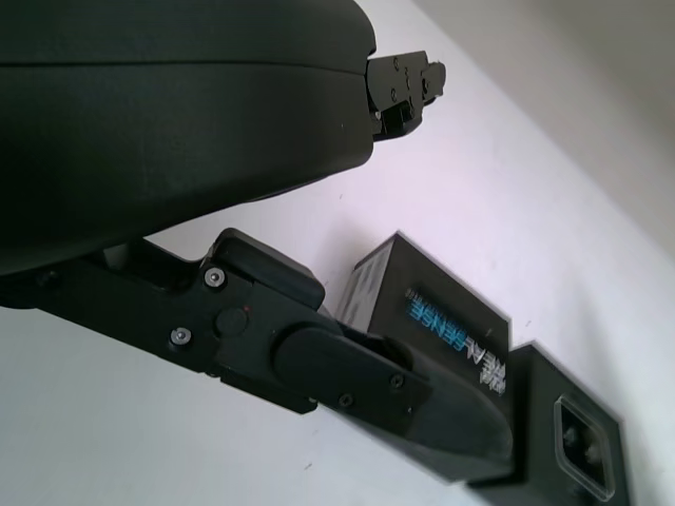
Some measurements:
Q1. Tell me how far it is between the surface at (609, 297) and the surface at (591, 215). (in centimetres)
A1. Best guess: 10.5 cm.

Q2. How far off is the surface at (621, 148) from the surface at (485, 152)? (in centimetres)
A2. Around 36.6 cm, point to point.

Q3. Can you tell how far the surface at (399, 485) is from the camera? (in centimetres)
A3. Maybe 18.1 cm.

